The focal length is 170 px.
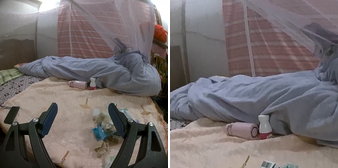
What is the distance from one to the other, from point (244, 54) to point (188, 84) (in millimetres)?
694

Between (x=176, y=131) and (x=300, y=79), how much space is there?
2.176 feet

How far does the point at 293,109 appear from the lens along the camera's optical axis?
549 mm

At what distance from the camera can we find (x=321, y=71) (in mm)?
729

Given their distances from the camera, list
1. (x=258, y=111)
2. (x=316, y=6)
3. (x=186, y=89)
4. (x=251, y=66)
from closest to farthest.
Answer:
(x=316, y=6)
(x=258, y=111)
(x=186, y=89)
(x=251, y=66)

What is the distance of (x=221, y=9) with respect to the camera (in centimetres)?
187.3

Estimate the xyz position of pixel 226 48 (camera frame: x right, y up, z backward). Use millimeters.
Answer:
(-312, 406, -1932)

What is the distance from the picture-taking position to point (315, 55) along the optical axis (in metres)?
0.732

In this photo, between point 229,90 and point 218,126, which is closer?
point 218,126

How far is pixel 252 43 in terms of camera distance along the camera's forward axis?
1761 mm

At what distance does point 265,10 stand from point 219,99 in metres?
0.479

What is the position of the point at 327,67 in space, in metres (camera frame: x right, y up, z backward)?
(0.293, 0.077, -0.667)

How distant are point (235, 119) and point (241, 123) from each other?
6.0 centimetres

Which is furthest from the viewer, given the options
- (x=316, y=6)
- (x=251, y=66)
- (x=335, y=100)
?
(x=251, y=66)

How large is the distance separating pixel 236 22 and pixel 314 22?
1336 mm

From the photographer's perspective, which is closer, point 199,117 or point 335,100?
point 335,100

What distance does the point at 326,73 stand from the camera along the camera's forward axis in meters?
0.634

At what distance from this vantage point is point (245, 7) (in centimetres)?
169.4

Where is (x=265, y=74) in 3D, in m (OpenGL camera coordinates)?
(0.116, 0.099, -1.761)

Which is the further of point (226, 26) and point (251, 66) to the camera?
point (226, 26)

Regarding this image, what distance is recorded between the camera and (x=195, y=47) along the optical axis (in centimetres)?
214.0

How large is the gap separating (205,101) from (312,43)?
603 mm

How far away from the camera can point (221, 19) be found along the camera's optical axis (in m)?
1.905
